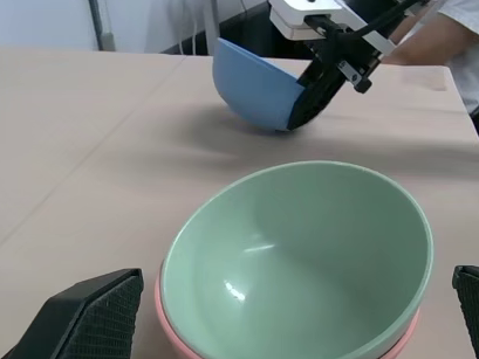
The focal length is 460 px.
How long is the blue bowl from one end to the other in m? Format: JSON
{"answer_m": 0.089}
